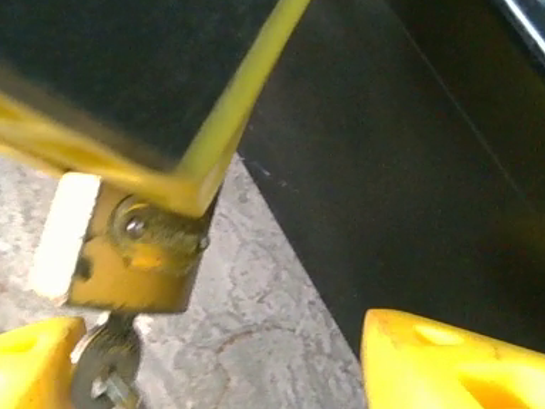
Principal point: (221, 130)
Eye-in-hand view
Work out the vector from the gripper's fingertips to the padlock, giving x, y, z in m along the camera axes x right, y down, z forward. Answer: (-0.013, -0.017, -0.017)
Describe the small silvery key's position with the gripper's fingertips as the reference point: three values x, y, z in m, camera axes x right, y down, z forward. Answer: (-0.018, -0.001, -0.012)
